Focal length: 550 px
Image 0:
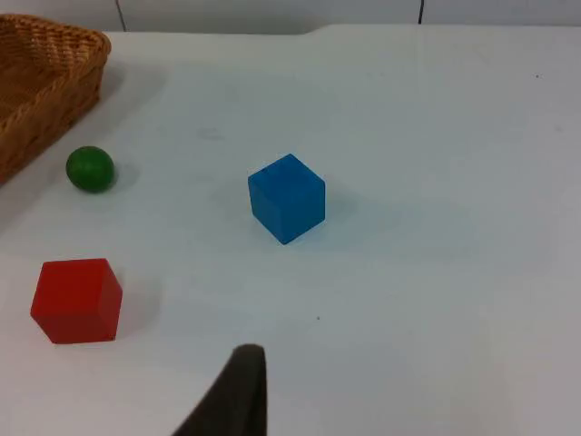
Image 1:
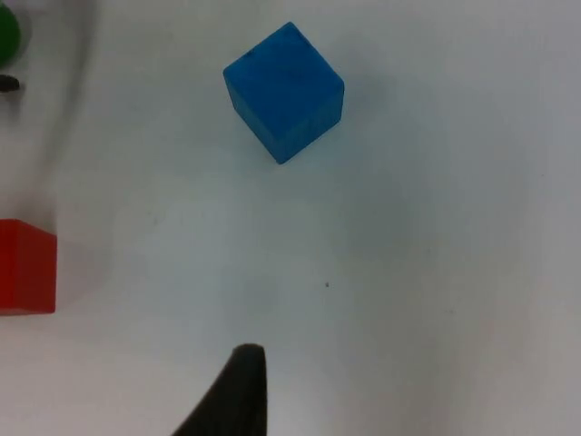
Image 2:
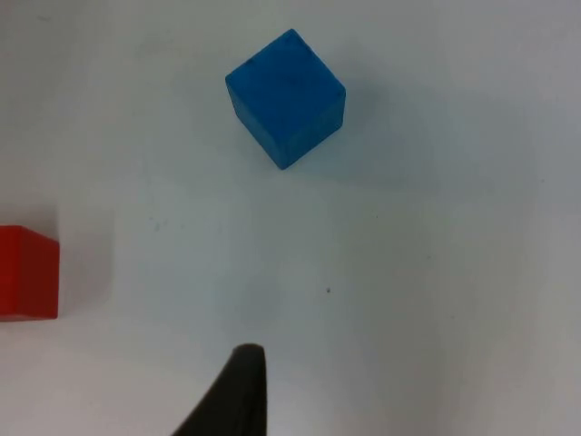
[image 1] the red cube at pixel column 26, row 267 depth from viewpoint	302 millimeters
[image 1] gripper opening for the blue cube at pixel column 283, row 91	63 millimeters
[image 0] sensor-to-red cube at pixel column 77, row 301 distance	409 millimeters
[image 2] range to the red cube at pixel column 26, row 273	300 millimeters
